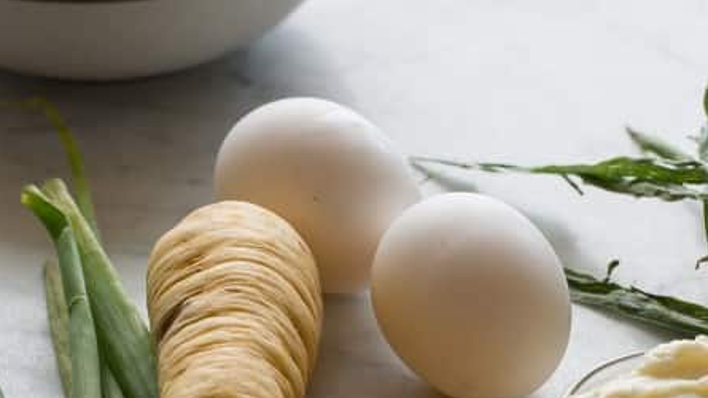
Prompt: Find the true width of the white egg at pixel <471, 298>. Use a full sentence.
Response: The estimated width of the white egg at pixel <471, 298> is 5.1 centimetres.

Prompt: What's the camera's distance to the white egg at pixel <471, 298>? Use a full sentence.
Response: The range from the camera to the white egg at pixel <471, 298> is 81.1 centimetres.

